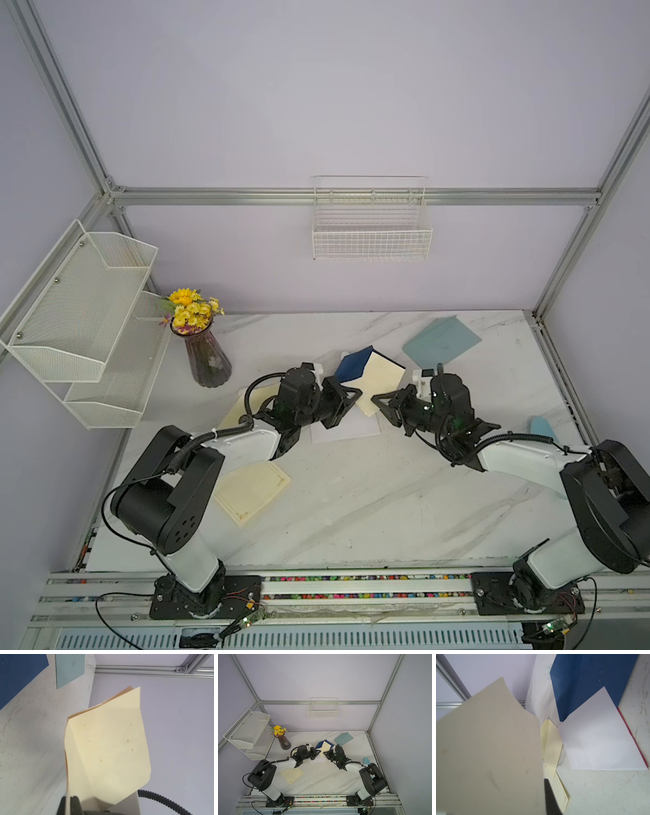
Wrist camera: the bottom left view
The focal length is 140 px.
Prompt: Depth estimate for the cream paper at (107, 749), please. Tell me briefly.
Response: Looks like 136 mm.

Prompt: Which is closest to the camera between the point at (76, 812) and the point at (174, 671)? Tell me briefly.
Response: Closer: the point at (76, 812)

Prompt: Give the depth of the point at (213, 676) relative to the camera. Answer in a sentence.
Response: I'd estimate 698 mm.

